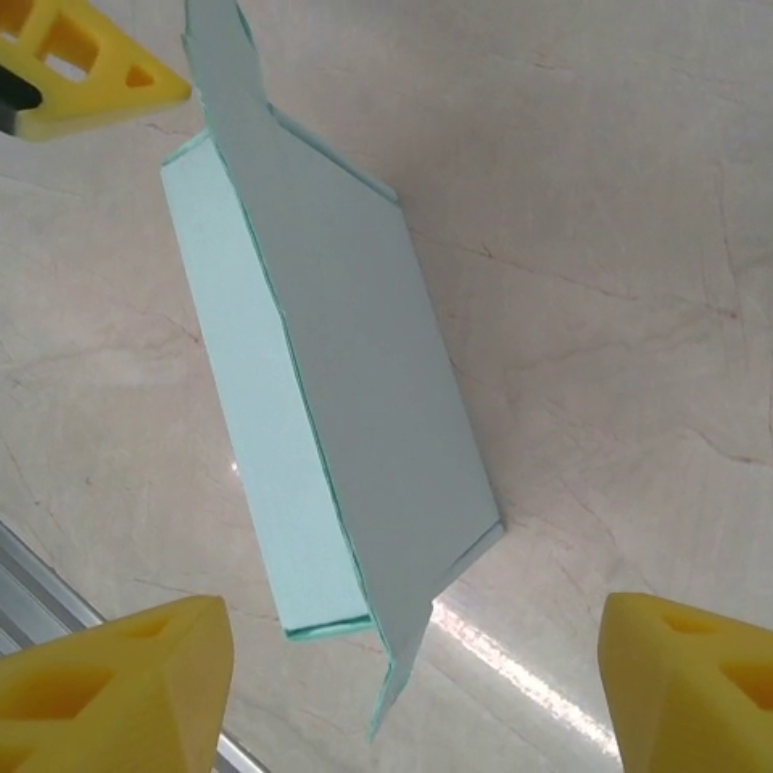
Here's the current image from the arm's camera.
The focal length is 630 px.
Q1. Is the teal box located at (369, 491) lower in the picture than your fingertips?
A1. No.

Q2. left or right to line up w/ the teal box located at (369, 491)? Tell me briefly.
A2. The answer is left.

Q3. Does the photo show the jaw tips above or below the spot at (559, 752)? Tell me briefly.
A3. The jaw tips appear above the spot at (559, 752) in the photo.

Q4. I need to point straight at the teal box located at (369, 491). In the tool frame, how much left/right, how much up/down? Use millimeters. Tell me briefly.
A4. Move 10 millimeters left and 23 millimeters down.

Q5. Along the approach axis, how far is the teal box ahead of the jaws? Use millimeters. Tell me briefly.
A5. Something like 66 millimeters.

